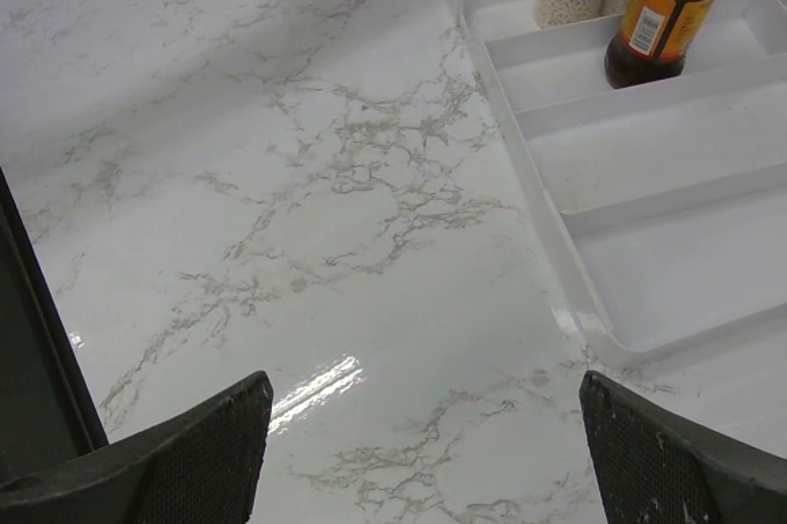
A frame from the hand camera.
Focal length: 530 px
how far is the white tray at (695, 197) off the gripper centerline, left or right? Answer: Right: 20.9 cm
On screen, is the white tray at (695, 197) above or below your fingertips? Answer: Above
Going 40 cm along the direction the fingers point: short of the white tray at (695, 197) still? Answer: No
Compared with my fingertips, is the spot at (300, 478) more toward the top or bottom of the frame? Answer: Bottom
